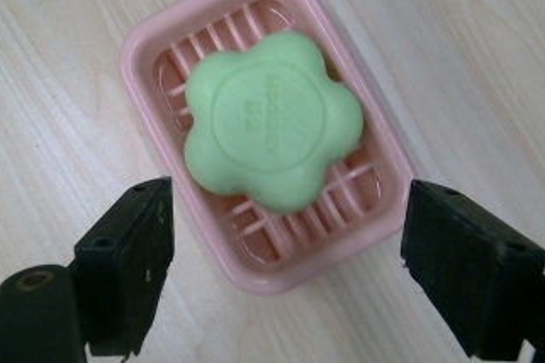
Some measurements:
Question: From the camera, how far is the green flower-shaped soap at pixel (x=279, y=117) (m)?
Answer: 0.125 m

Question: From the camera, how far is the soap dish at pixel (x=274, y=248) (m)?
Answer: 0.152 m

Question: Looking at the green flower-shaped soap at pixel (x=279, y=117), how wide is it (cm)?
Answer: 5.9 cm

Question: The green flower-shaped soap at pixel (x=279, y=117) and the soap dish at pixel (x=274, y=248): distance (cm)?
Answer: 5.6 cm

